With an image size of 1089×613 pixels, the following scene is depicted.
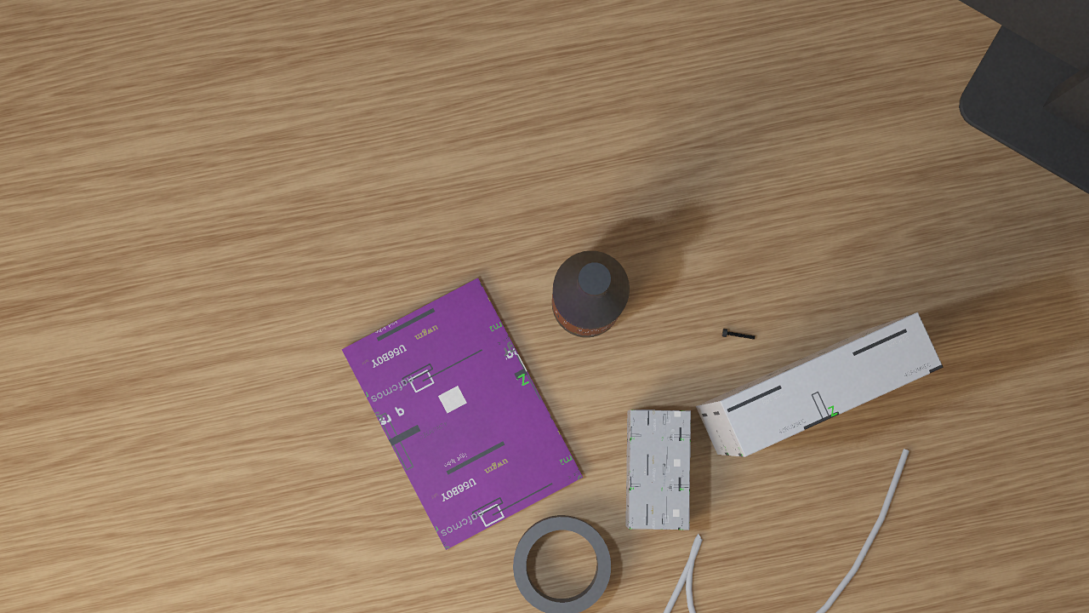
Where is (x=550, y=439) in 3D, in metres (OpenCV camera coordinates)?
(0.006, 0.143, 1.964)

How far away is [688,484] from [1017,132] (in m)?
0.532

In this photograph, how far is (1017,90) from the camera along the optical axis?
2.000 metres

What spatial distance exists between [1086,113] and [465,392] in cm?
72.2

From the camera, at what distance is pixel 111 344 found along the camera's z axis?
198.8 centimetres

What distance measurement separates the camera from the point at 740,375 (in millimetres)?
1987

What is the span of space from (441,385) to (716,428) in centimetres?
30.8

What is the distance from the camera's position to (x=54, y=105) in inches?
79.03

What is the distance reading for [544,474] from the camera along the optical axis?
6.436ft

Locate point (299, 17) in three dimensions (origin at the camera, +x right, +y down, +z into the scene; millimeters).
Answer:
(-270, -318, 2015)

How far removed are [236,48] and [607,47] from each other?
40.8 centimetres

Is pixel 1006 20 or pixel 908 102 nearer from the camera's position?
pixel 1006 20

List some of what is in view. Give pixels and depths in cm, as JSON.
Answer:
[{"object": "box", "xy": [819, 386], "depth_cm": 171.6}, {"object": "bottle", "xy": [590, 293], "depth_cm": 169.1}]

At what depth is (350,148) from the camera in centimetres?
200.4

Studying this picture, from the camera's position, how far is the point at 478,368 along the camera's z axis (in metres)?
1.970

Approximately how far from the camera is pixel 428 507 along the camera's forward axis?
195.9cm
